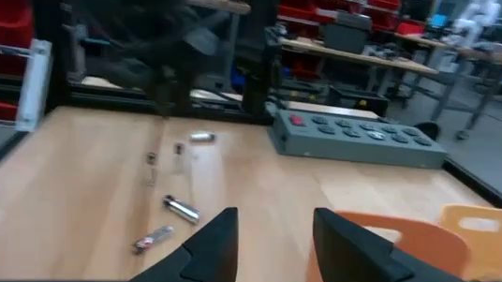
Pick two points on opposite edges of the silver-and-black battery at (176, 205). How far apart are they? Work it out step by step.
Real size ≈ 4.8 cm
Endpoints: (164, 198), (199, 219)
Apparent size = √((199 - 164)² + (219 - 198)²) = 41 px
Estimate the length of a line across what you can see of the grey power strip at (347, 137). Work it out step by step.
Real size ≈ 33.0 cm
Endpoints: (269, 130), (441, 147)
Apparent size = √((441 - 269)² + (147 - 130)²) = 173 px
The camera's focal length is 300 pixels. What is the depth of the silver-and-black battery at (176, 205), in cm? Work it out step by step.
Depth = focal length · real size / apparent size = 300 · 4.8 / 41 = 35.1 cm
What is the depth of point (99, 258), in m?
0.272
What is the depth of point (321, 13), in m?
3.139
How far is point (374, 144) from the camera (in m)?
0.528
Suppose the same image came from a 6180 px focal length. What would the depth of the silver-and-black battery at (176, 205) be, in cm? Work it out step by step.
Depth = focal length · real size / apparent size = 6180 · 4.8 / 41 = 723.5 cm
